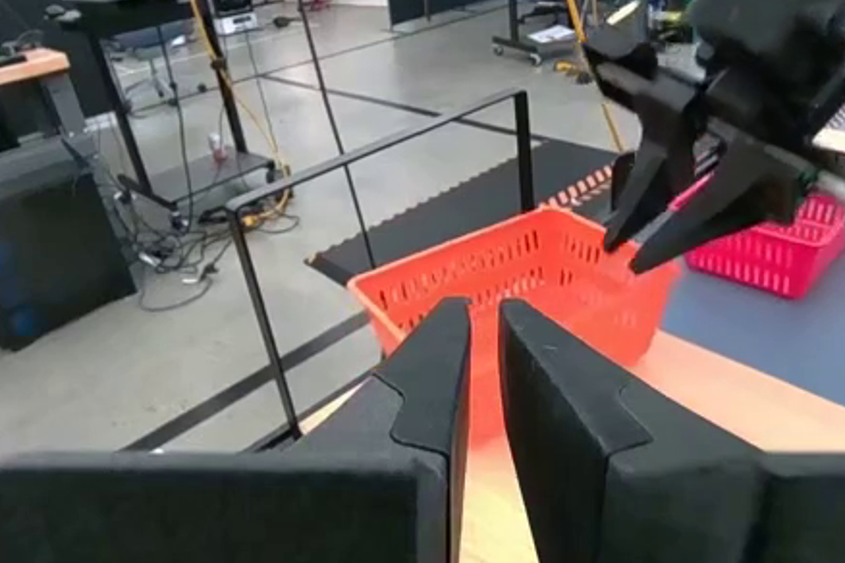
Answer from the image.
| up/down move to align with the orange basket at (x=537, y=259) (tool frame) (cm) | 10.4 down |
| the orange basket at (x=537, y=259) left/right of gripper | right |
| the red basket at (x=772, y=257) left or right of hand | right |
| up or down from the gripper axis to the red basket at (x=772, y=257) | down |
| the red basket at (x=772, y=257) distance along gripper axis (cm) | 32.8 |
